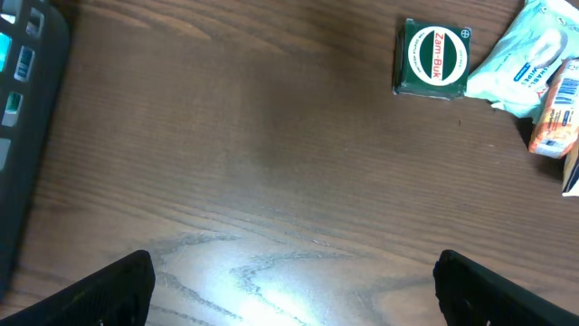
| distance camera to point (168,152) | 0.280m |
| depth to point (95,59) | 0.285m |
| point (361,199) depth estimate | 0.281m |
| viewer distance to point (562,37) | 0.262m |
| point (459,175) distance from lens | 0.284m |
